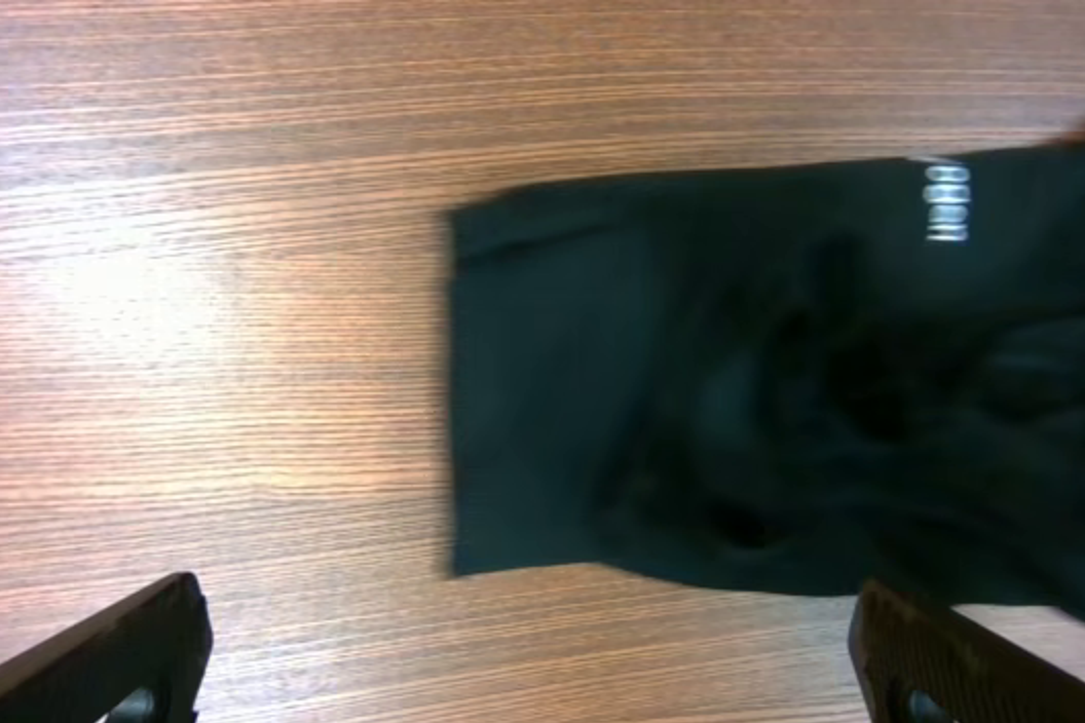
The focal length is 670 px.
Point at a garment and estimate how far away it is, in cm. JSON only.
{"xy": [825, 370], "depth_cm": 30.2}
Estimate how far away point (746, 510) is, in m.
0.307
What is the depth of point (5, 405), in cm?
25.7
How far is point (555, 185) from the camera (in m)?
0.274
